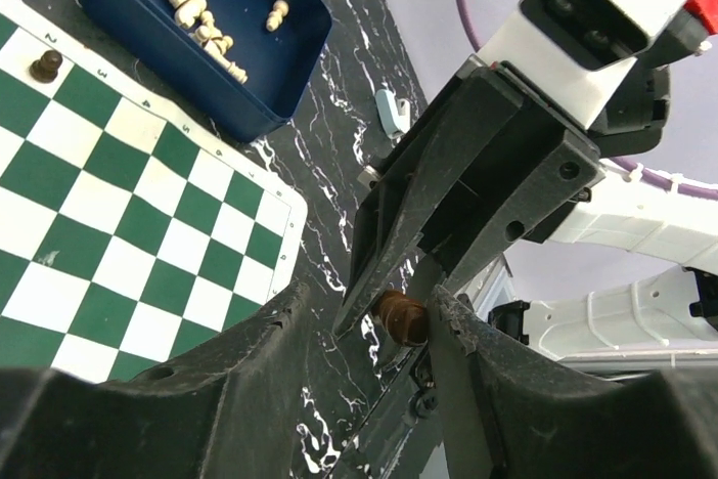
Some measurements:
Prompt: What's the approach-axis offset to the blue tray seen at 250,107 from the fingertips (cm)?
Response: 25.7 cm

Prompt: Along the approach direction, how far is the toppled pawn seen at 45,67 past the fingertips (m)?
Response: 0.196 m

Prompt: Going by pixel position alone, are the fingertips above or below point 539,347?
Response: above

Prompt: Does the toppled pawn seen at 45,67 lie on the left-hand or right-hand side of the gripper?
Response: left

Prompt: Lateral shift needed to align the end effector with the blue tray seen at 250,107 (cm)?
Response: 10.7 cm left

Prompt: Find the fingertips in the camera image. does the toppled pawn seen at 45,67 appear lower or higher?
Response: higher

